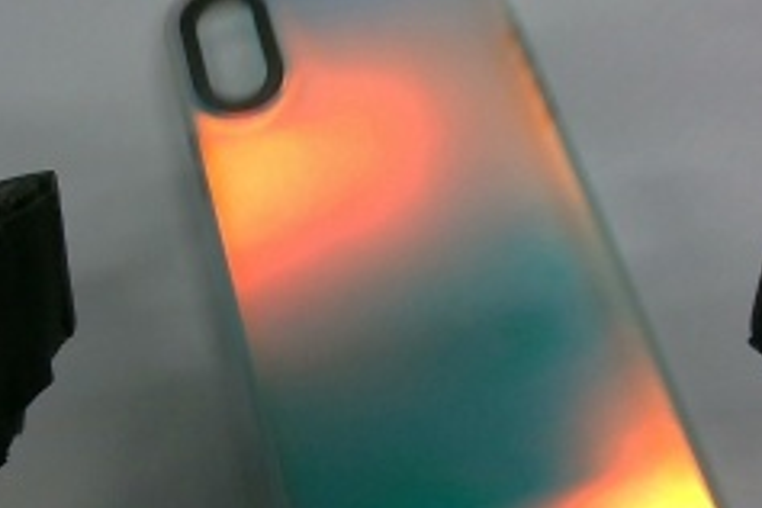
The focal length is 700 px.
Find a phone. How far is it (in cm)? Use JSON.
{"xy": [477, 438], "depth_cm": 13.2}
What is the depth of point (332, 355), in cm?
13.7
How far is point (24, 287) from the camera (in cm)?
8.0
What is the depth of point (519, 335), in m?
0.138
